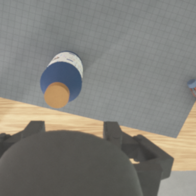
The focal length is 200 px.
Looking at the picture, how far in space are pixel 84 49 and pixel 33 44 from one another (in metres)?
0.10

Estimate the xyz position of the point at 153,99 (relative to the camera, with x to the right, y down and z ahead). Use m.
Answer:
(0.119, 0.004, 0.429)

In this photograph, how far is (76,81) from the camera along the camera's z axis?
27.6 centimetres

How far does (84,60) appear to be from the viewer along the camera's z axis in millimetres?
388

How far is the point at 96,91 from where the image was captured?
41.4cm

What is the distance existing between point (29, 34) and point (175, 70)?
294 millimetres

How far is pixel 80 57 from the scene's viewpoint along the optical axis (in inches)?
15.18

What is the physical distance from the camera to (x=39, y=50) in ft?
1.23

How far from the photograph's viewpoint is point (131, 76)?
0.41 metres

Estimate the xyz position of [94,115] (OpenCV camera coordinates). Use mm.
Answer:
(-8, 38, 435)

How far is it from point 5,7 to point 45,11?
0.228 feet

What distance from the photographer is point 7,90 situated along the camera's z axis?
402 millimetres

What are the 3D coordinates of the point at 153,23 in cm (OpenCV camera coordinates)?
(10.2, -13.7, 37.0)

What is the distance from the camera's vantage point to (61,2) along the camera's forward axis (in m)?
0.35

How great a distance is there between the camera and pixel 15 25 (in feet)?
1.17
